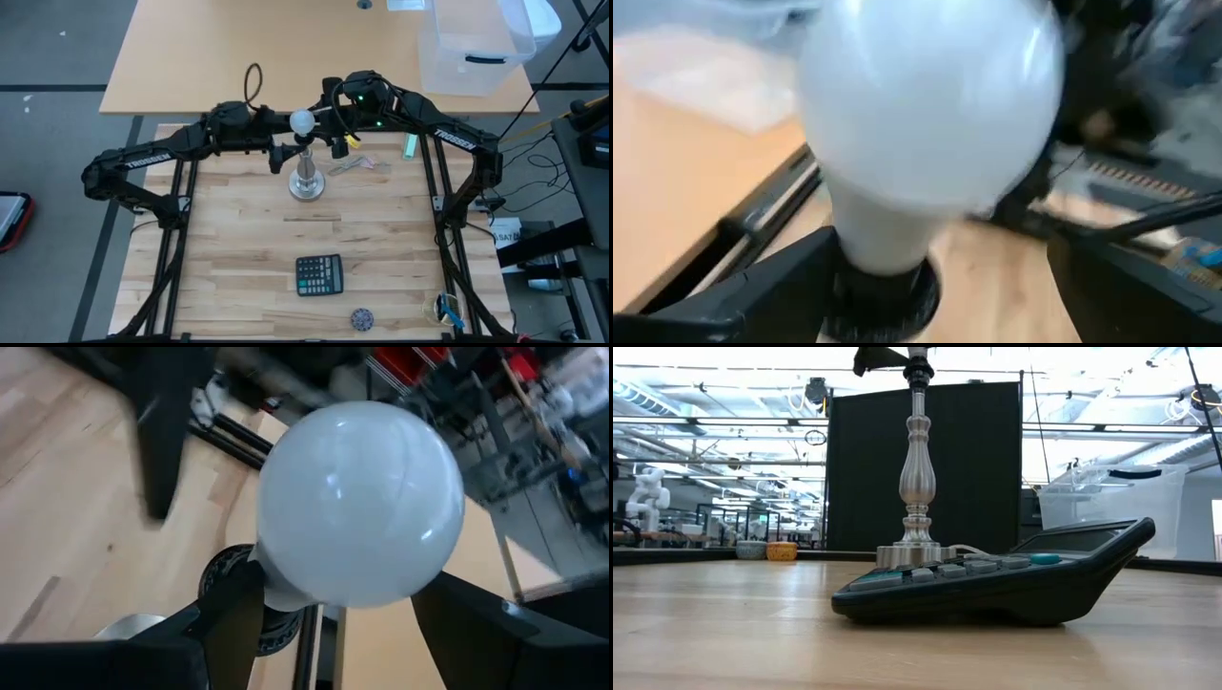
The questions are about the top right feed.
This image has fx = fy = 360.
Quick one: the spot at pixel 699,296 nearer the lens than the spot at pixel 1090,321? (yes/no)
Answer:
Yes.
What's the range from the camera to the spot at pixel 783,309? (in centimeters) Number only.
Answer:
7.0
Between the spot at pixel 1094,253 and the spot at pixel 783,309, how far is it? (in centimeters) Number only.
Answer:
7.3
Straight-line distance, the spot at pixel 699,296 to the spot at pixel 1090,321? (in centimeters) Number only.
Answer:
8.6
